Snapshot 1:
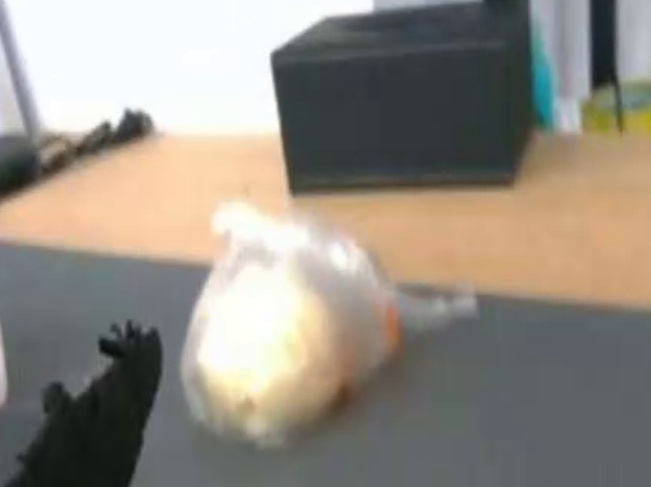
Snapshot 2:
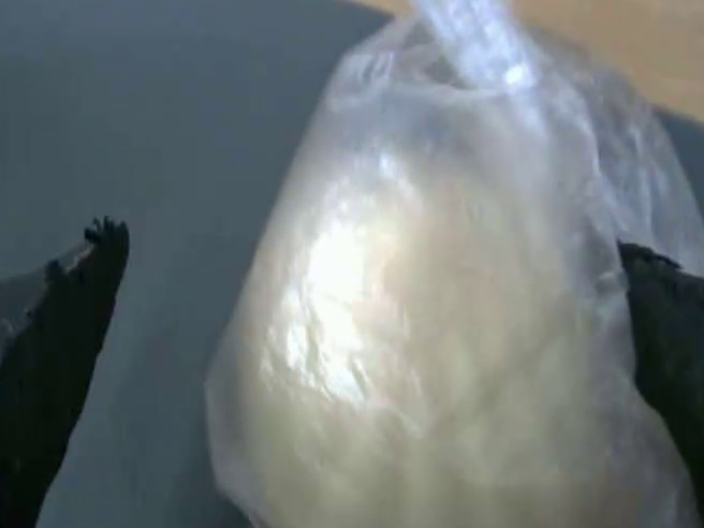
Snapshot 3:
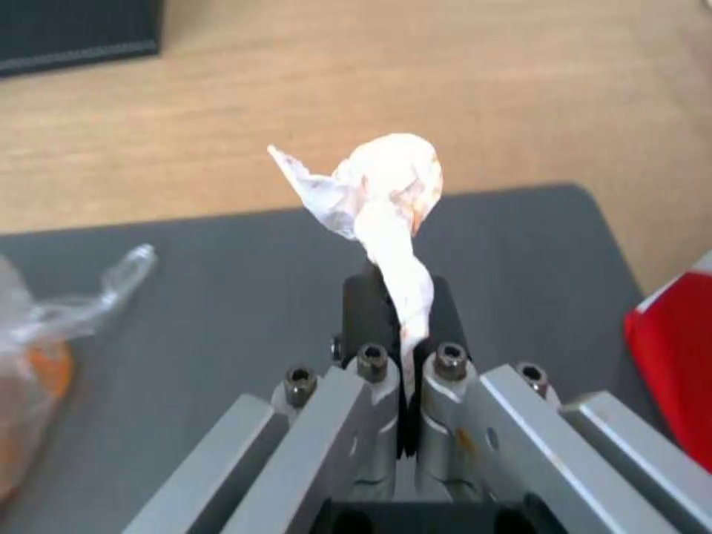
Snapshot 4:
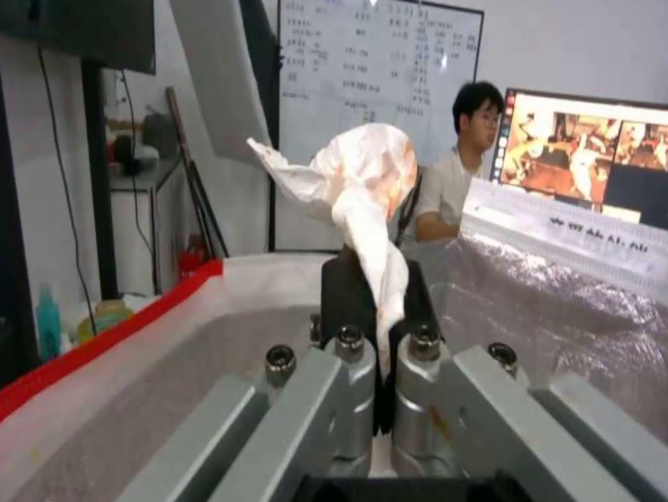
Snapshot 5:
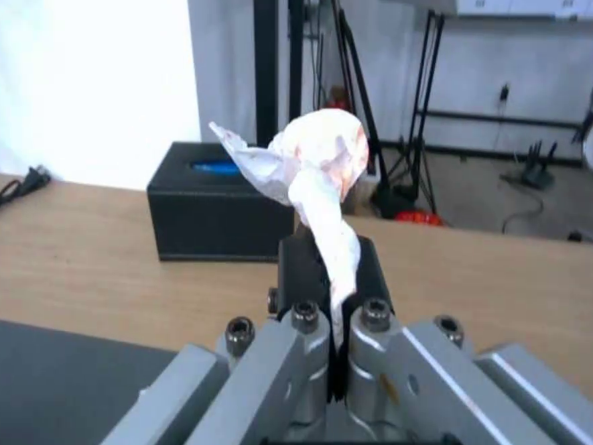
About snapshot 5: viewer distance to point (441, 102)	255.6 centimetres.
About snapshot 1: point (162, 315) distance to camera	52.1 centimetres.
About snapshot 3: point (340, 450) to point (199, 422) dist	12.4 centimetres.
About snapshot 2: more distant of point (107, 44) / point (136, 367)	Point (107, 44).
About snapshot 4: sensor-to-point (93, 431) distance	15.0 centimetres.
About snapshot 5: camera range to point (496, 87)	245.9 centimetres.
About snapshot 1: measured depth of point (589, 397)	34.7 centimetres.
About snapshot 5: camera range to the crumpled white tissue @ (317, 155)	13.4 centimetres.
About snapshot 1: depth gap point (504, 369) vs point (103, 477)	27.6 centimetres.
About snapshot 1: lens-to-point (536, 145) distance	65.2 centimetres.
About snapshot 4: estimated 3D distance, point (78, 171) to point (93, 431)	116.6 centimetres.
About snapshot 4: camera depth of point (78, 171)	106.3 centimetres.
